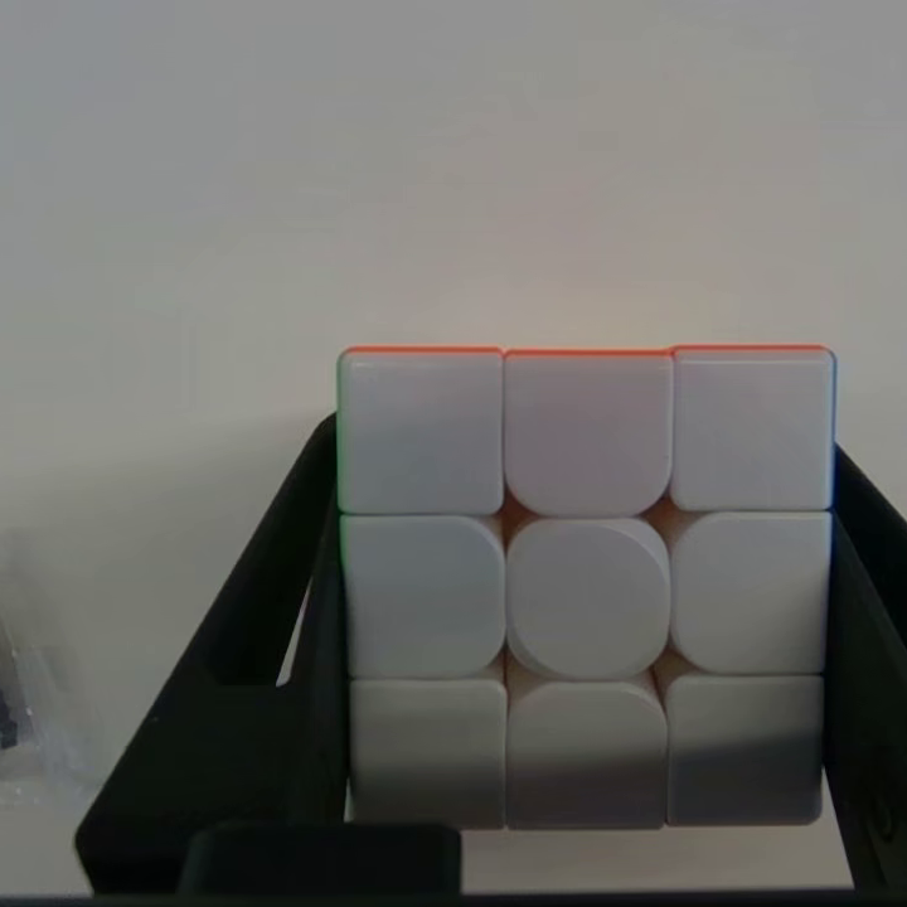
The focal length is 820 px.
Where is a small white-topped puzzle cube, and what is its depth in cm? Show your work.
Location: (583, 394)
Opposite edges: (504, 433), (670, 433)
Apparent size = 670 − 504 = 166 px
Real size ≈ 2.0 cm
Depth = focal length × real size / apparent size = 820 × 2.0 / 166 = 9.9 cm
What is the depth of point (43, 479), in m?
0.174
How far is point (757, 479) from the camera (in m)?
0.101
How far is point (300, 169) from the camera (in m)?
0.176
